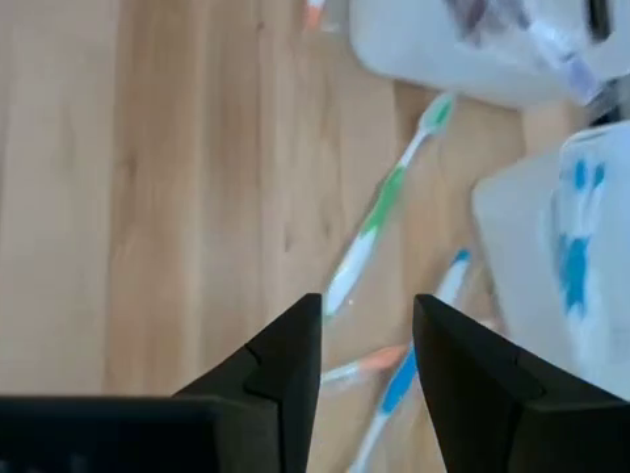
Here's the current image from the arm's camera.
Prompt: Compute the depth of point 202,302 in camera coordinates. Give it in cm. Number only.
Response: 22.4

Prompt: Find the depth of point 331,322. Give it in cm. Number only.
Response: 25.4

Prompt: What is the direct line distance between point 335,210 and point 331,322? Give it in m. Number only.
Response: 0.068

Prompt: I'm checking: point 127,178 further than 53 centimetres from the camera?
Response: no

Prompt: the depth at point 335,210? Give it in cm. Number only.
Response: 26.5

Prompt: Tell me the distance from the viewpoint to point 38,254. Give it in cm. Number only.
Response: 19.6

